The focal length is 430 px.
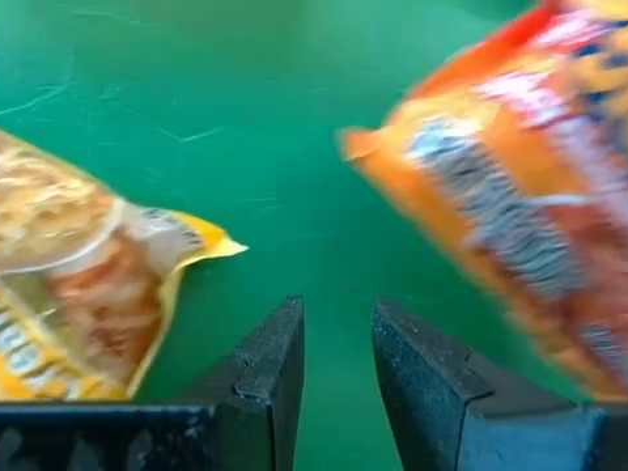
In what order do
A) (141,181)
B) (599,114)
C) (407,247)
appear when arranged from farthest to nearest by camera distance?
(407,247) > (141,181) > (599,114)

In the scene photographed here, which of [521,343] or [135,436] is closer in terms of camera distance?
[135,436]

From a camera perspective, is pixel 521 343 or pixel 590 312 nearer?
pixel 590 312

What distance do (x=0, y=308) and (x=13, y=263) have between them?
12 millimetres

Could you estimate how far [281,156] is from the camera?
7.21 inches

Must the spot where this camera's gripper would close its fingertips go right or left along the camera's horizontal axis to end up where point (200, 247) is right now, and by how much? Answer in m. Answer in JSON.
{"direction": "left", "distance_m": 0.043}

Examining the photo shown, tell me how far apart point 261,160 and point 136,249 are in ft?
0.245

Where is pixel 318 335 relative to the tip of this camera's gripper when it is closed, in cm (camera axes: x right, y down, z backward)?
(-0.5, 1.7, -4.7)

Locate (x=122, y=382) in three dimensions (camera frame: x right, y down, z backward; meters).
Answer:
(-0.051, 0.039, -0.109)

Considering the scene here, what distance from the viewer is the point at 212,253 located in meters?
0.138

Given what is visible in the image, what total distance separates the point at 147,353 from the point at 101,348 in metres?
0.013

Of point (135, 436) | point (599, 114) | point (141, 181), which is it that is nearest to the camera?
point (135, 436)

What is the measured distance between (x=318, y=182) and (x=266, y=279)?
0.167ft

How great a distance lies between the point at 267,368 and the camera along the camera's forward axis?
6.7 centimetres

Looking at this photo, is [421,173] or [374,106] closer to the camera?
[421,173]

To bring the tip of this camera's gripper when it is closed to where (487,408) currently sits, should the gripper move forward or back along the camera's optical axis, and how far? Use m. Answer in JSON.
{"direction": "back", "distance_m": 0.054}

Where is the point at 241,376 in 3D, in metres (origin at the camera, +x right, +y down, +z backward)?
(-0.011, 0.022, -0.064)

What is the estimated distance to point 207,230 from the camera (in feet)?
0.461

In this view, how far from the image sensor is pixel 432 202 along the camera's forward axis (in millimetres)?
112

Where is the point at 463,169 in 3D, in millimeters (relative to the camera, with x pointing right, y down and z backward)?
(38, -17, -109)

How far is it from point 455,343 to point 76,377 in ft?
0.294

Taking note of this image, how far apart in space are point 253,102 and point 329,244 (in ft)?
0.239

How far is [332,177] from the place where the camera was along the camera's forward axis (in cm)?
18.8

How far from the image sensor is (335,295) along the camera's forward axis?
6.54 inches

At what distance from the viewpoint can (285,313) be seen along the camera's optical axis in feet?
0.303

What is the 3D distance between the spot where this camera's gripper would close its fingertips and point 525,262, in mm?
51

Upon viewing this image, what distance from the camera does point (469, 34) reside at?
0.878ft
